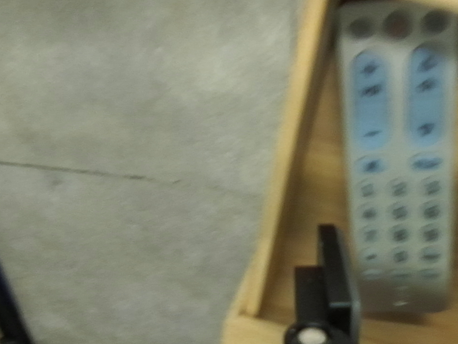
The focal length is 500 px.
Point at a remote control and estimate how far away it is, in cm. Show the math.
Position in the image: (399, 165)
Edge pixels: (345, 156), (454, 156)
Span in the image = 454 - 345 = 109 px
True span: about 4.9 cm
Depth = focal length * true span / span in the image = 500 * 4.9 / 109 = 22.5 cm
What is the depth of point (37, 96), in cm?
38.3
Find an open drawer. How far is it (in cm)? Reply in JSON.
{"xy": [286, 165], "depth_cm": 19.9}
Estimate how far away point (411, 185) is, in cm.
23.4
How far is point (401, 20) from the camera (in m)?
0.202
